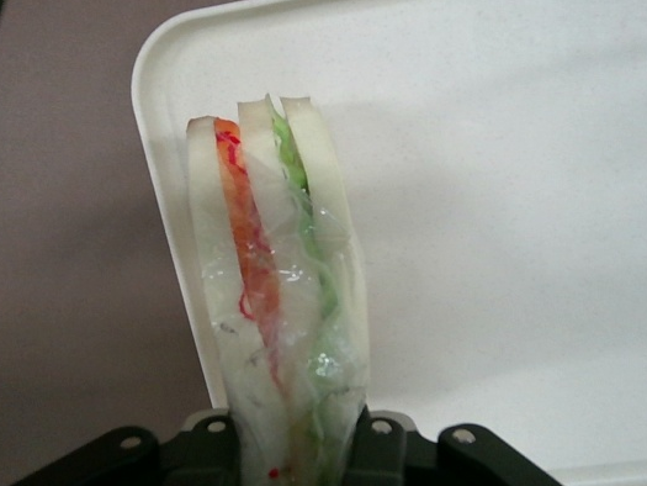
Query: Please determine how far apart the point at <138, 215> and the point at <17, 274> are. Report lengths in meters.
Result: 0.073
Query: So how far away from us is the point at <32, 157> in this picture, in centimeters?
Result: 22.7
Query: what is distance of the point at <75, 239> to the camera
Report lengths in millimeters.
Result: 236
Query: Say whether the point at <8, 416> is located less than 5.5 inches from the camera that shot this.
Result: nope
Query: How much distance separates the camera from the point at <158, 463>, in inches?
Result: 4.4
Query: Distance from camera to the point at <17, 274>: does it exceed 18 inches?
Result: nope
